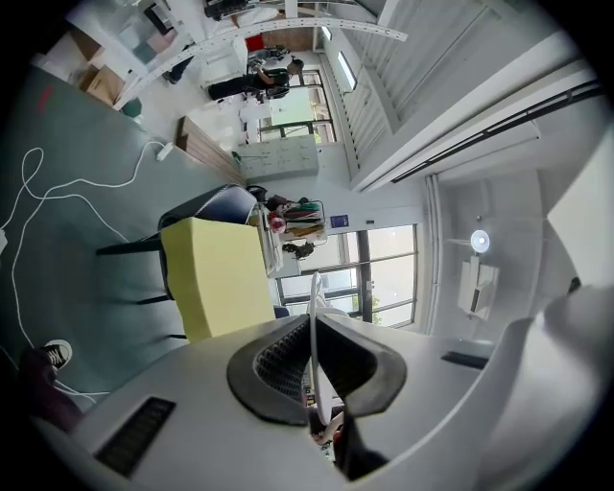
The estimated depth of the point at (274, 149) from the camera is ten feet.
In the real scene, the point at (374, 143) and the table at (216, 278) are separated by eleven feet, point to point.
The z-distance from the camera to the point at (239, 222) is three feet.
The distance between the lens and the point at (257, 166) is ten feet.
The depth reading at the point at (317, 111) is eleven feet.
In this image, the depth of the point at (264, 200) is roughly ten feet.
